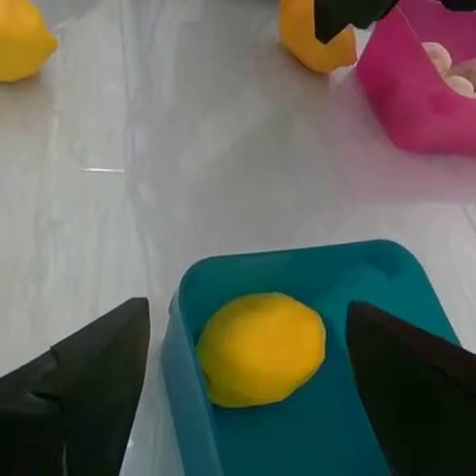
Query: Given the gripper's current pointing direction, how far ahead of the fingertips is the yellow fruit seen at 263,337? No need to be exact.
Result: About 6 cm.
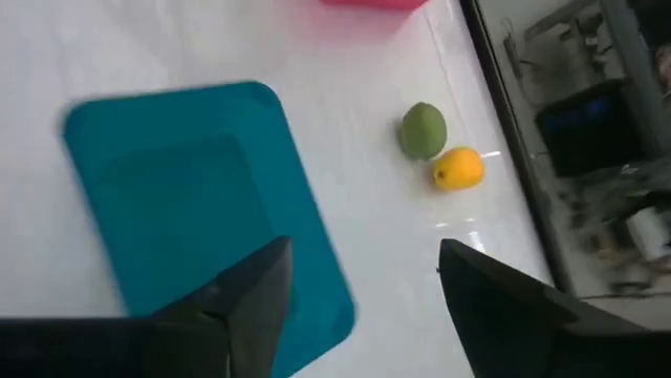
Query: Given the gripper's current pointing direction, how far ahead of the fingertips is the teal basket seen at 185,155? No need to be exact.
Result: About 16 cm.
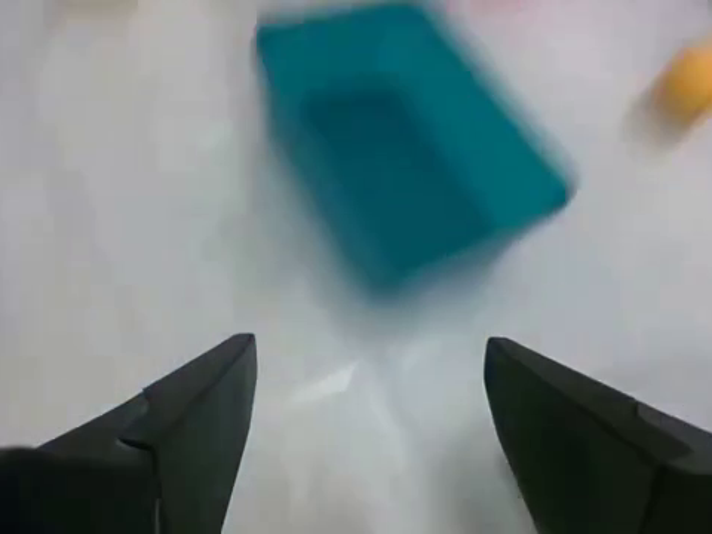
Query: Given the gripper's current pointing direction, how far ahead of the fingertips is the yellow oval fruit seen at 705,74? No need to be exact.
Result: About 30 cm.
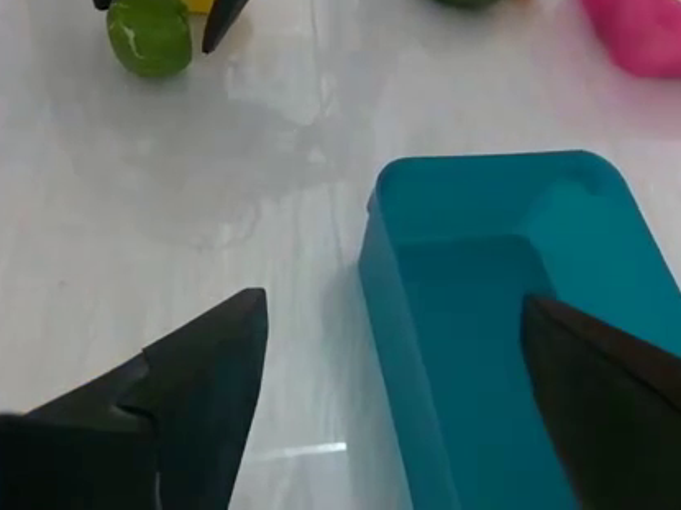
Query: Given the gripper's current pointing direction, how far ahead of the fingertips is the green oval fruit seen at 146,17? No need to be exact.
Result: About 20 cm.
